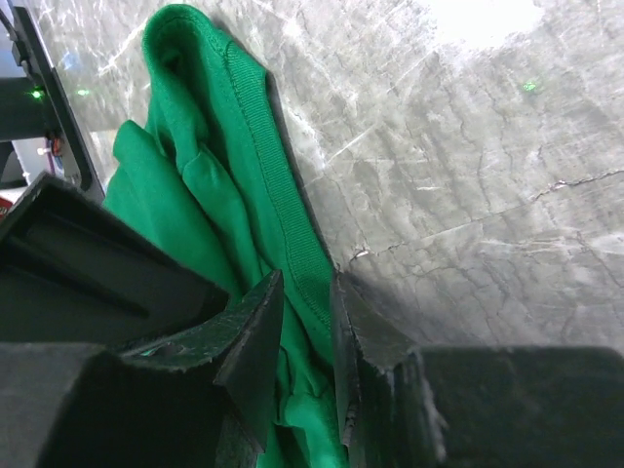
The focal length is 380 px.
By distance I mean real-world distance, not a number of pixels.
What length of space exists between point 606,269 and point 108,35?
30.5 cm

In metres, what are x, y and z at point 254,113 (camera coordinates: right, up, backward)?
(-0.026, 0.047, -0.151)

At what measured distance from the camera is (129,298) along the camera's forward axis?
0.424ft

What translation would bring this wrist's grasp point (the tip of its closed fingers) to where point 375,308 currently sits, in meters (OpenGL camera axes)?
(0.026, -0.010, 0.008)

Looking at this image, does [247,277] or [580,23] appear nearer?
[580,23]

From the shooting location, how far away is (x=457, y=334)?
11.8cm

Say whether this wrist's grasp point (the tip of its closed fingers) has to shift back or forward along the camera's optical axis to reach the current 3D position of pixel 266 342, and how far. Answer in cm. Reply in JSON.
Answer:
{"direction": "back", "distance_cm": 3.9}

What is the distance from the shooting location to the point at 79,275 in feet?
0.391

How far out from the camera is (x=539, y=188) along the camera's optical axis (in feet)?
0.294

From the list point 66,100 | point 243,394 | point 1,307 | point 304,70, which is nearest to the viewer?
point 243,394

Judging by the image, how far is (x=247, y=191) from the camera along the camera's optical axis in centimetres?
16.9

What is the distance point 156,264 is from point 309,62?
0.091 metres

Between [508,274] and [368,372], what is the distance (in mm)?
74

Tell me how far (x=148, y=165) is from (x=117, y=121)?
132 millimetres

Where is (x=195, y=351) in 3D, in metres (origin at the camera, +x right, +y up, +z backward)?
(-0.024, -0.023, -0.075)

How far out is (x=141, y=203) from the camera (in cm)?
20.2

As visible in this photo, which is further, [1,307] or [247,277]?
[247,277]

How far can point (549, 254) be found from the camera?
3.63 inches

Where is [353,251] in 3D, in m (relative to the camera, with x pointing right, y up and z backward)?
(0.012, -0.007, -0.142)

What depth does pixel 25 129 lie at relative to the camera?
0.394m

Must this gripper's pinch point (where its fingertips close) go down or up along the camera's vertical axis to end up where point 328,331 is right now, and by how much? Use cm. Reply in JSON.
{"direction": "down", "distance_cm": 2.2}

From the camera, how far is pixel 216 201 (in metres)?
0.178

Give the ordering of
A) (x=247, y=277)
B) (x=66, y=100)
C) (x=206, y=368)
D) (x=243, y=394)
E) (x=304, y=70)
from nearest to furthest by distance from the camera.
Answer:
(x=206, y=368) → (x=243, y=394) → (x=304, y=70) → (x=247, y=277) → (x=66, y=100)

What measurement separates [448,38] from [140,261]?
121 mm

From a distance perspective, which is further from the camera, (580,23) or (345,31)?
(345,31)

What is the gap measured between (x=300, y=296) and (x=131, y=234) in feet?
0.225

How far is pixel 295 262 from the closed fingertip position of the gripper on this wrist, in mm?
10
